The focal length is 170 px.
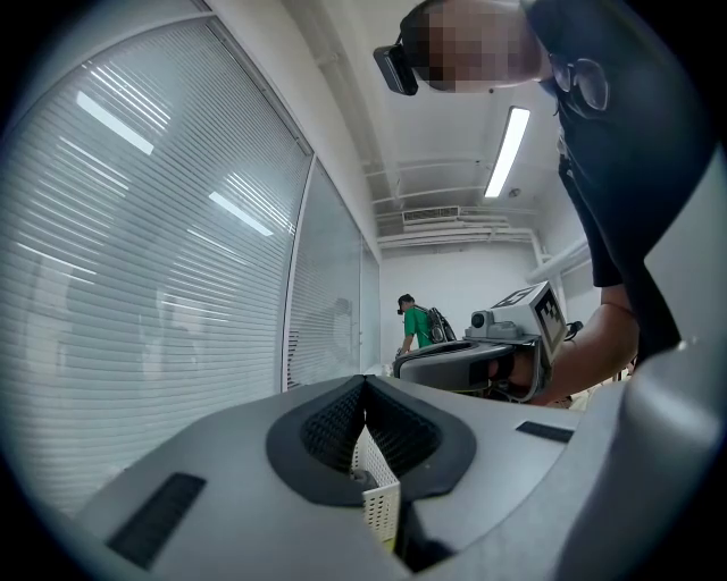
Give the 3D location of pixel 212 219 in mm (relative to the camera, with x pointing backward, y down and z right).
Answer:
(-415, -230, -476)

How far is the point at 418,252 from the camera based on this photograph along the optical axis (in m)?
2.90

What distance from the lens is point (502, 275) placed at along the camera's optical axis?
2.47 meters

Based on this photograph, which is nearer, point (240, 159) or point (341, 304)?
point (240, 159)

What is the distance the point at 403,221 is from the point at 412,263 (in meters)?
0.79

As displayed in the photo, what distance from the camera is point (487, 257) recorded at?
260.9 cm

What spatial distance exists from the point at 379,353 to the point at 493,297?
6.801ft

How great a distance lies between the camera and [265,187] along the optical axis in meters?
0.62

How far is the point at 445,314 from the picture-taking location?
2540 millimetres

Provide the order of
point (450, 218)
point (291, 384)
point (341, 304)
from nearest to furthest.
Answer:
point (291, 384) < point (341, 304) < point (450, 218)

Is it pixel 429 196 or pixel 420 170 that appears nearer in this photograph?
pixel 420 170

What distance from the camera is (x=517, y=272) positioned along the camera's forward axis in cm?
241.5

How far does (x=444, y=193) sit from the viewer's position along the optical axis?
2264 millimetres

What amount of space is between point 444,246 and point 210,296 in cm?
318.4

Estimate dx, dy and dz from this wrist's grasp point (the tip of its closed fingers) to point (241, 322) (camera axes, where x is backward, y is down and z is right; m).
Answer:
(-0.411, 0.055, -0.435)

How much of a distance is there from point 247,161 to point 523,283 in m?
3.75

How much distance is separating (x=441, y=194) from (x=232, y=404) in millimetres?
3111

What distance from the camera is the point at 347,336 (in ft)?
4.48

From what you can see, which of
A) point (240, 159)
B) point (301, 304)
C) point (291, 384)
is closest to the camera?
point (240, 159)

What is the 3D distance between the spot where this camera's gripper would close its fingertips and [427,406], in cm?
4.9

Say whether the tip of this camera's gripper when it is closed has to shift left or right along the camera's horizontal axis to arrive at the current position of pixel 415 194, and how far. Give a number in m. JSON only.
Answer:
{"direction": "right", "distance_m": 0.697}

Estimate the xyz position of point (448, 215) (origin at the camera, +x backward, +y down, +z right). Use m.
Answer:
(-2.247, -1.135, 1.243)

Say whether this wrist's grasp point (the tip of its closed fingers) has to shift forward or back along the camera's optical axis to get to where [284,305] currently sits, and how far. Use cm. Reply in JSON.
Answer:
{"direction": "forward", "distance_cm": 61.7}

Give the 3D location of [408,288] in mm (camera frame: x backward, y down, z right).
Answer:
(-2764, -52, 737)

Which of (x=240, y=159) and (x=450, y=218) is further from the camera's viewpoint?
(x=450, y=218)

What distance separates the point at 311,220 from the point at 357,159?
1.50 metres

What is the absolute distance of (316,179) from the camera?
101.0cm
